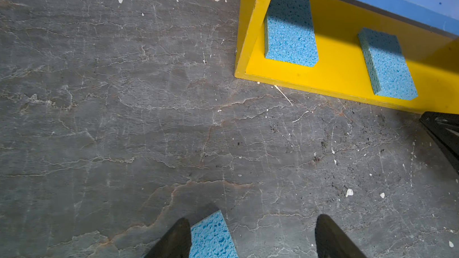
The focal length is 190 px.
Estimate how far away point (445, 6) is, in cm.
17.2
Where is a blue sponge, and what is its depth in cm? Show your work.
Position in the image: (392, 83)
Opposite edges: (373, 30), (397, 98)
Apparent size = √((397 − 373)² + (98 − 30)²) = 72 px
Physical size ≈ 12.0 cm
Depth = focal length × physical size ÷ apparent size = 190 × 12.0 ÷ 72 = 31.7 cm
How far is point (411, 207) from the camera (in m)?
0.257
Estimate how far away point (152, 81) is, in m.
0.222
